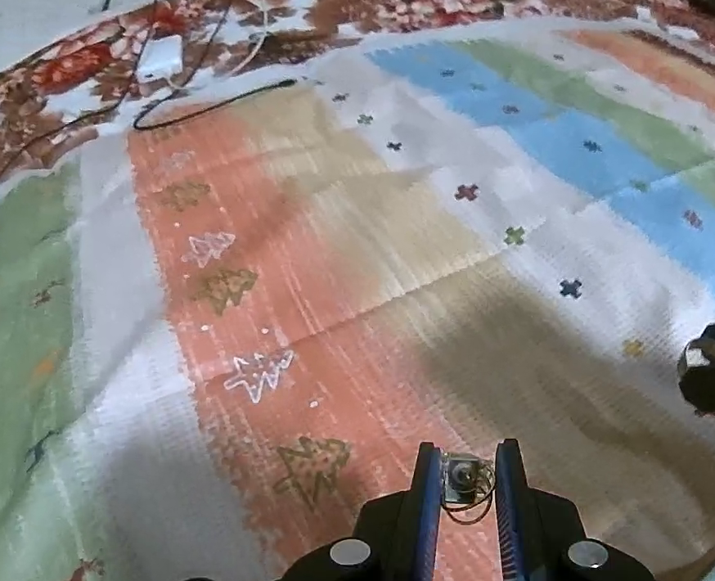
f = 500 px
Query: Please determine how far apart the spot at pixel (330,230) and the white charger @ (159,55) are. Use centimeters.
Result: about 53.2cm
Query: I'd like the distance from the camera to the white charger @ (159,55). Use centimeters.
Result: about 66.8cm
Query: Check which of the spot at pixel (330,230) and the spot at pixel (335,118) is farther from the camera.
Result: the spot at pixel (335,118)
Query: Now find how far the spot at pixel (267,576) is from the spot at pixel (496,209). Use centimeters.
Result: about 28.6cm
